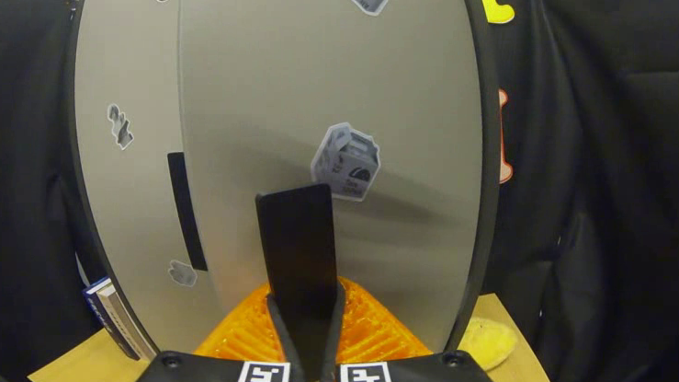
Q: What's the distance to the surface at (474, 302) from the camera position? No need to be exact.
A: 12 inches
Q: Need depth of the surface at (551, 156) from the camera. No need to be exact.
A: 30 inches
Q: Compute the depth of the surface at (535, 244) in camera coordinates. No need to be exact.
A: 33 inches
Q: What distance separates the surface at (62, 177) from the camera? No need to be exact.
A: 31 inches
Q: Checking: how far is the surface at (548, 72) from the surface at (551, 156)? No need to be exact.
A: 12 inches
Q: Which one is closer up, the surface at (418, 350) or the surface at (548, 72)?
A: the surface at (418, 350)
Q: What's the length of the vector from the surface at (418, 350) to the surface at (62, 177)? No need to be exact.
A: 52 inches
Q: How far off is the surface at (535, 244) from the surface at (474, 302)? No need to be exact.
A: 29 inches
